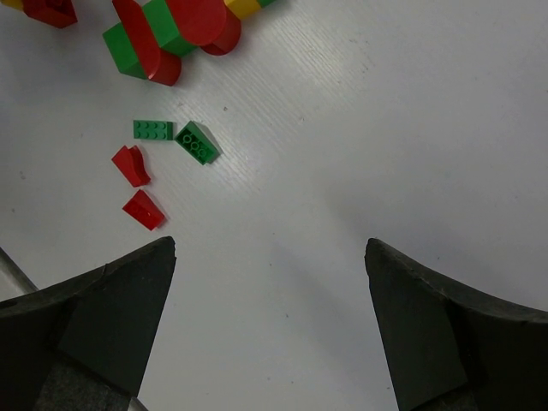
(1) Suppose the green lego at (145, 130) stays put and the gripper edges right from the camera's view. Does the gap between them shrink?
Solution: No
(2) Gripper shoves the green brick at (193, 140) sideways, camera view: which way does it go, left or right?
Solution: Left
(3) Scanning sideways across the image, starting from which edge, right or left, would the green lego at (145, 130) turn up sooner?
Solution: Left
(4) Is the horizontal gap from the red lego at (128, 160) to the right edge bigger than half the image width?
Solution: Yes
